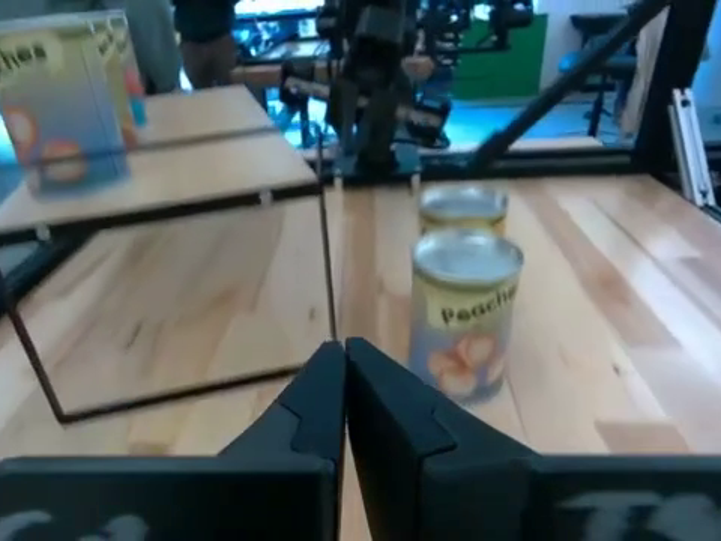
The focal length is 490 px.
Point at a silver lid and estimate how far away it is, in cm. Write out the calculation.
Position in the image: (463, 256)
Edges: (413, 256), (523, 256)
Apparent span = 523 - 413 = 110 px
Real span: about 6.5 cm
Distance = focal length * real span / apparent span = 490 * 6.5 / 110 = 29.0 cm
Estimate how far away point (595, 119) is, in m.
2.93
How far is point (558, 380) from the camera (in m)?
0.34
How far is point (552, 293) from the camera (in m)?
0.43
